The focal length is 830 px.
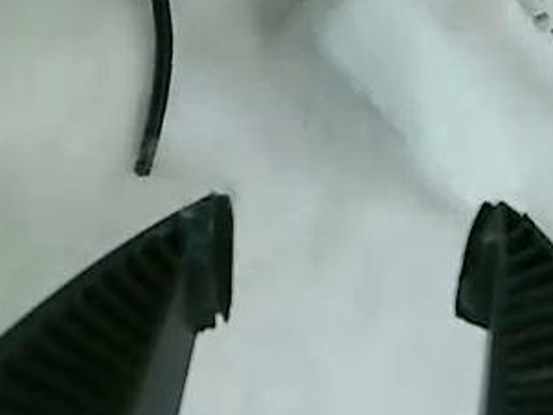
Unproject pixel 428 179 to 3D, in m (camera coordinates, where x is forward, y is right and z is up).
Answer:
(0.175, 0.032, 0.006)

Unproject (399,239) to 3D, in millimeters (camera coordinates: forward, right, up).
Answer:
(178, 26, -7)

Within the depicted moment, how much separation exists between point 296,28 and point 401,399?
0.085 m

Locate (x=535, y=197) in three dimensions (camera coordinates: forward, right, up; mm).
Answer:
(179, 56, 2)

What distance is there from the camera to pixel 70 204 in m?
0.169

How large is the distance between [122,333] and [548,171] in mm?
109

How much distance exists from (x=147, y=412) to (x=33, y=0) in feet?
0.300

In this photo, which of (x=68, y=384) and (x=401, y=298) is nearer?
(x=68, y=384)

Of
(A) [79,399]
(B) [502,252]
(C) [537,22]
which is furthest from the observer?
(C) [537,22]

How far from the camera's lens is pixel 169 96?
0.541ft

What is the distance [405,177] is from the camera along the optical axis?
0.174m

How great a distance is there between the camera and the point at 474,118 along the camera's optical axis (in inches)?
6.80

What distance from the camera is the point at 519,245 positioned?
0.119 metres

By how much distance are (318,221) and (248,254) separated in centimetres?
1.6

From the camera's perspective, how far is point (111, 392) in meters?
0.095

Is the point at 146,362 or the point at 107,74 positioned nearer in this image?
the point at 146,362

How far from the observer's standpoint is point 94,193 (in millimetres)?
169

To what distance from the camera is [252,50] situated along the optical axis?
164 mm

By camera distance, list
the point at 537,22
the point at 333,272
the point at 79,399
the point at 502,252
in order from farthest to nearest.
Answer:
the point at 333,272, the point at 537,22, the point at 502,252, the point at 79,399

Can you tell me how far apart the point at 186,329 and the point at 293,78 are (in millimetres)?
66

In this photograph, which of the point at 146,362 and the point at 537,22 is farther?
the point at 537,22

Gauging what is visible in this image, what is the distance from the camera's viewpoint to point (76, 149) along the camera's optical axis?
6.53 inches

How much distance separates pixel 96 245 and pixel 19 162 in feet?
0.075
